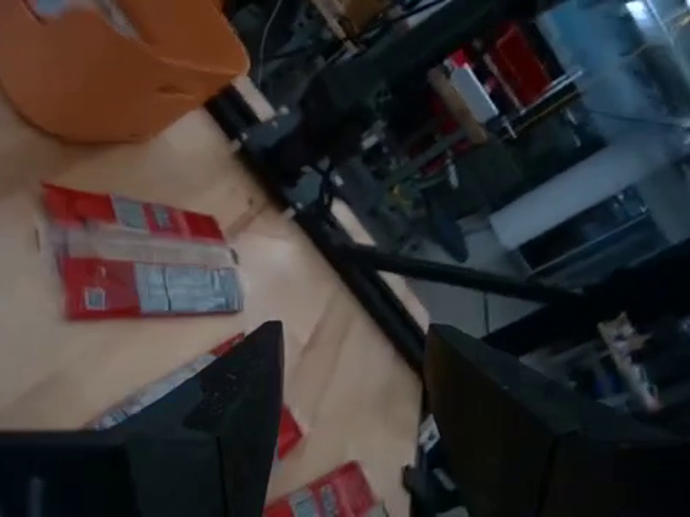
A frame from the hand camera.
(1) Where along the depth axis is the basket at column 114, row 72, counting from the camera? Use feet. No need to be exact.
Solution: About 1 foot.
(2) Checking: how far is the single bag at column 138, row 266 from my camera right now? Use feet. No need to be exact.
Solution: About 1 foot.
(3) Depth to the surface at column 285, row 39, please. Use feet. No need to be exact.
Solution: About 11 feet.
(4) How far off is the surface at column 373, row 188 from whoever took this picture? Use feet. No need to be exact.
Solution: About 11 feet.
